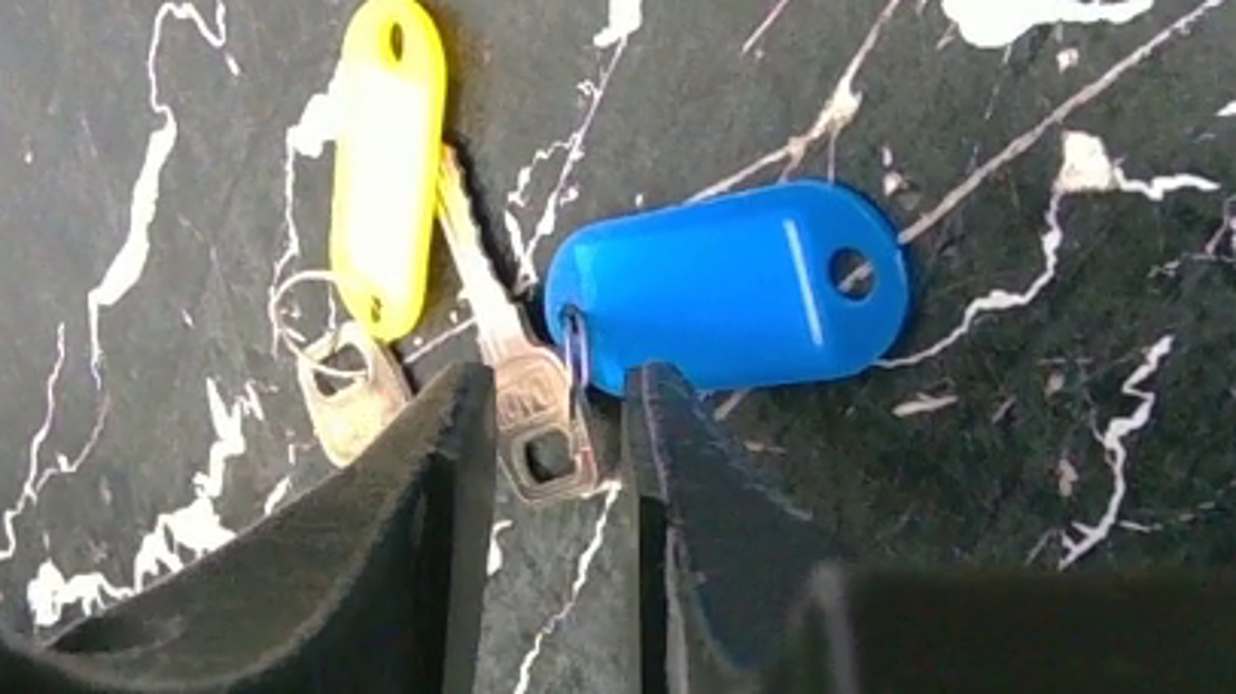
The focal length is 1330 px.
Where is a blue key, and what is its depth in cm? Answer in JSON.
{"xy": [747, 287], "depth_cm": 14.6}
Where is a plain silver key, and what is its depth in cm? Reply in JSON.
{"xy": [540, 439], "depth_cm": 17.8}
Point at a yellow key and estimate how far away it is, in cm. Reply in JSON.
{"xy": [388, 83], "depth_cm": 18.0}
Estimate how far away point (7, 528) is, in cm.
29.5
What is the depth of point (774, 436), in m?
0.154
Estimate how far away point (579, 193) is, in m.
0.166
